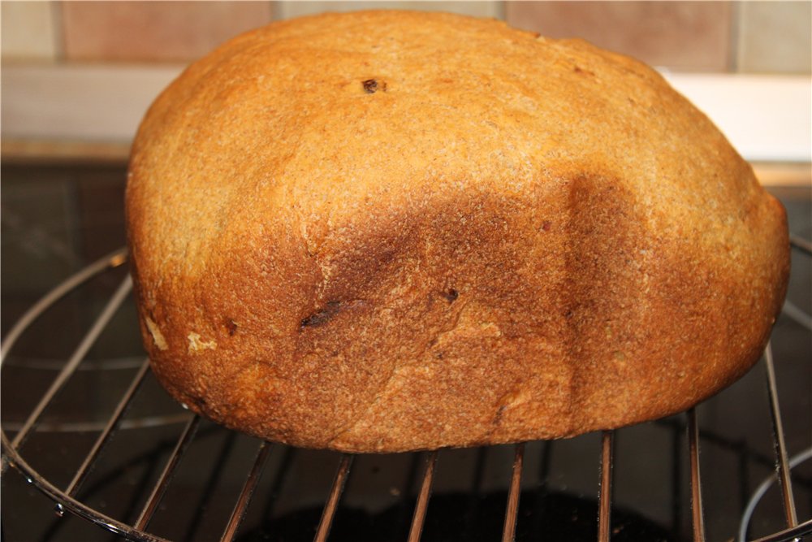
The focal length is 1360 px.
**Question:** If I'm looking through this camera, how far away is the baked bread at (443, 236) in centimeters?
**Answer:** About 38.2 cm.

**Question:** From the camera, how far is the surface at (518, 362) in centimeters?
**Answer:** About 39.6 cm.

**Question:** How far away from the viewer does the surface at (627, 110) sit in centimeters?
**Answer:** About 40.2 cm.

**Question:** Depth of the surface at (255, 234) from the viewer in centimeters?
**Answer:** About 37.8 cm.

